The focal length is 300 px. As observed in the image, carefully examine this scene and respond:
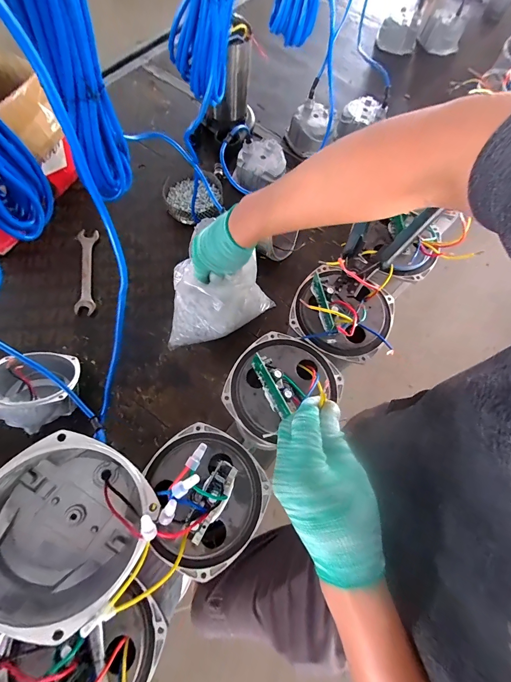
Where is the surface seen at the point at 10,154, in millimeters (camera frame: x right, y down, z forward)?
(-247, -188, 303)

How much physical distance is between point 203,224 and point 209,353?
0.912 ft

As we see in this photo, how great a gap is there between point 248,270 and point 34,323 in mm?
462

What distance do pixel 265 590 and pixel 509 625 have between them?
439 millimetres

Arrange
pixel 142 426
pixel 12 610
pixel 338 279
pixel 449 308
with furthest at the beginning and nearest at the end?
pixel 449 308 > pixel 142 426 > pixel 338 279 > pixel 12 610

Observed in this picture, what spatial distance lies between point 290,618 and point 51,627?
0.407 m

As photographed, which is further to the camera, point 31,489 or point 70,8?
point 31,489

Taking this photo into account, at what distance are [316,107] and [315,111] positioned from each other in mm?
18

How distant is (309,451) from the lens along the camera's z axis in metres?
0.247

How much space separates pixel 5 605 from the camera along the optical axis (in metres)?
0.232

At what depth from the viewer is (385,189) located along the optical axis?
0.301 metres

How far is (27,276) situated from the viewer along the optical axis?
66.4 cm

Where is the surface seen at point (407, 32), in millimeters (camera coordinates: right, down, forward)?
(525, -1060, 1032)

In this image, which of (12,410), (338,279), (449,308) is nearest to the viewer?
(338,279)

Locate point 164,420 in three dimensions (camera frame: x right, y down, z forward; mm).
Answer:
(-173, 152, 571)

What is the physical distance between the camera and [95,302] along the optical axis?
646 millimetres

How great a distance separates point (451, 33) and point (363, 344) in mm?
1337

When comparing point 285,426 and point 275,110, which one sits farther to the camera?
point 275,110

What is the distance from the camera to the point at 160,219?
2.413 ft

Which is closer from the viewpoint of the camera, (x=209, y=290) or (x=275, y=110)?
(x=209, y=290)

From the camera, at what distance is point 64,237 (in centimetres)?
69.2

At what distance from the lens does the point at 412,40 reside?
105.8cm

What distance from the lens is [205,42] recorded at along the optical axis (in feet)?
1.277
